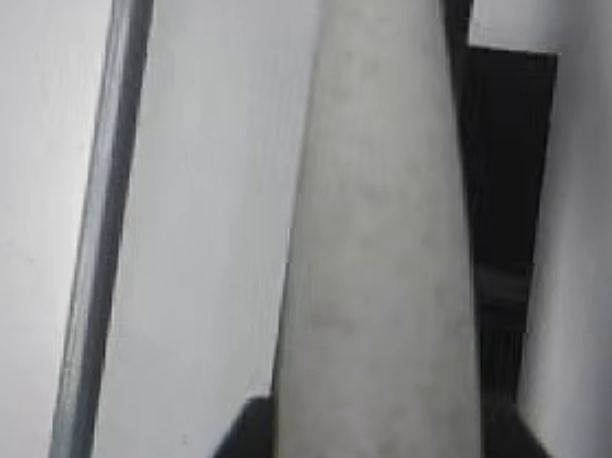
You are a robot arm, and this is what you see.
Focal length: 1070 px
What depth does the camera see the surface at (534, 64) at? Around 13.3 inches.
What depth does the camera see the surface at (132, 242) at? Around 13.9 inches.
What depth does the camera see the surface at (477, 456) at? Around 3.8 inches.
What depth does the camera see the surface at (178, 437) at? Around 13.7 inches.
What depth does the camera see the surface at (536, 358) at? Around 13.2 inches.
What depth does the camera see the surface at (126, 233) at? Around 13.9 inches.
